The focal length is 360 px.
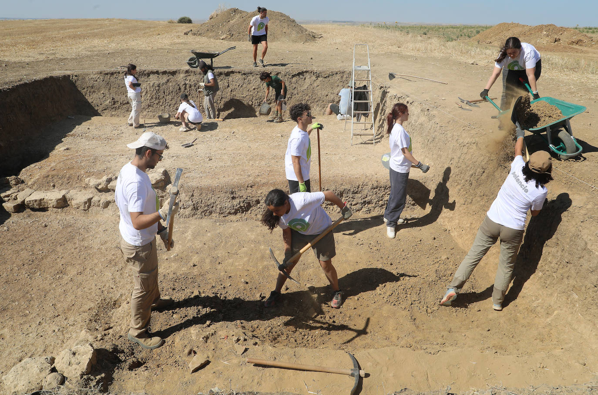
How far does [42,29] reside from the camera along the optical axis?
23.3 metres

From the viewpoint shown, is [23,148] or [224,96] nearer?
[23,148]

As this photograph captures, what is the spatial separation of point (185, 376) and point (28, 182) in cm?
648

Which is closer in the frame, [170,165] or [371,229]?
[371,229]

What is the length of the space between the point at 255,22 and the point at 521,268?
10.6 m

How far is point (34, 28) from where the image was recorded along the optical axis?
23.5 metres

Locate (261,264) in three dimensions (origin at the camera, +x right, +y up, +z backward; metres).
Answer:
(-0.58, -1.03, -5.52)

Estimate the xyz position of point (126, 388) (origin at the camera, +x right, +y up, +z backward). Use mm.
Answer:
(-1571, -1738, -3256)

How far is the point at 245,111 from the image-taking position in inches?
475

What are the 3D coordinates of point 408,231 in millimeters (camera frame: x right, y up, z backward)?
(1866, -582, -6082)

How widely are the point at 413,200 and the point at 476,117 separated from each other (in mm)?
2071

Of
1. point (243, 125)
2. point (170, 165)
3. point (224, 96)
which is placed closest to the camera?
point (170, 165)

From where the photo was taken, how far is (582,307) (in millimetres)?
3744

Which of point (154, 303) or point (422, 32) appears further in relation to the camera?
point (422, 32)

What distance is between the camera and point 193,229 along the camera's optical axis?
630 centimetres

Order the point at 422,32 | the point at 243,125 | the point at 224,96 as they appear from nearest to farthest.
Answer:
the point at 243,125, the point at 224,96, the point at 422,32

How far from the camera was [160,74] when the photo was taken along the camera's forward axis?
37.9 ft

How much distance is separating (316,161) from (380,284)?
346 cm

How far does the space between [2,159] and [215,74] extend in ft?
20.4

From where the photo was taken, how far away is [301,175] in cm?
504

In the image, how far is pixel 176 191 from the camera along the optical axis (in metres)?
3.50

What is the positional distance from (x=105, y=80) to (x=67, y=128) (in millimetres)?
2236

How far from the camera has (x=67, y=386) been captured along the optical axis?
3.07 m
